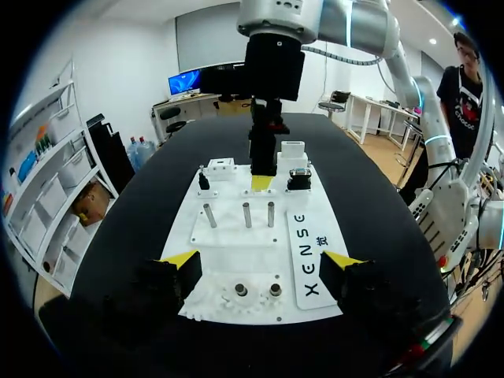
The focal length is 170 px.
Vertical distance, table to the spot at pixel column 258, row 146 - 11.1 cm.
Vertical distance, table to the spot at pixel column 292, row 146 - 5.7 cm.
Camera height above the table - 18.7 cm.
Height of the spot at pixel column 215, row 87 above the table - 18.1 cm.
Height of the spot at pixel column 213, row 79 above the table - 19.1 cm.
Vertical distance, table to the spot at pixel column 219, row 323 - 0.0 cm.
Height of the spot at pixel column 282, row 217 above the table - 0.0 cm.
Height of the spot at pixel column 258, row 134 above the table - 12.4 cm.
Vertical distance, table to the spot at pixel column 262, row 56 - 21.3 cm.
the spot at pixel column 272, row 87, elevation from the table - 17.6 cm.
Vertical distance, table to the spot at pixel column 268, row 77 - 18.7 cm.
